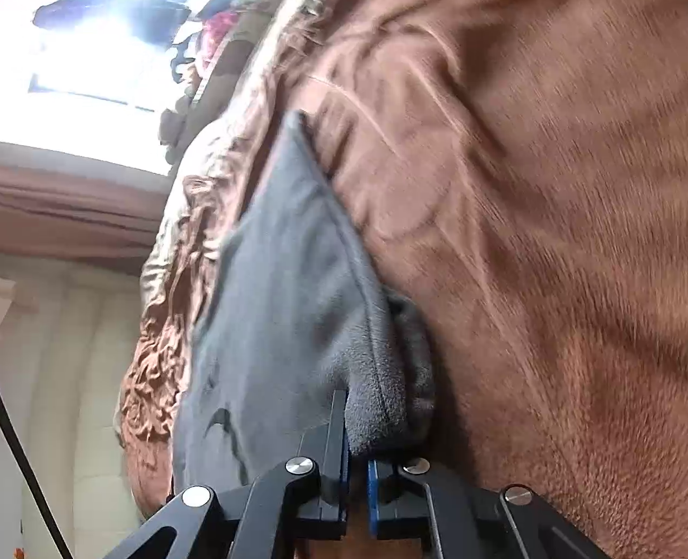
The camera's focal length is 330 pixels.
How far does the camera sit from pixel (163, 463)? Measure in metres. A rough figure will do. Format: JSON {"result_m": 0.67}
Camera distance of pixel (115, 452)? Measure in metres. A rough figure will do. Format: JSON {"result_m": 0.96}
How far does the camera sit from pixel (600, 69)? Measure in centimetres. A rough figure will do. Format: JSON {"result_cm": 7}
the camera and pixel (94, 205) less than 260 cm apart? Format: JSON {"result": true}
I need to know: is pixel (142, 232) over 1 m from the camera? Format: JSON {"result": true}
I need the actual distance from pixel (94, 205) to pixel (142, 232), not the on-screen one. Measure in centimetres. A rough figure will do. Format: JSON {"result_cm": 32}
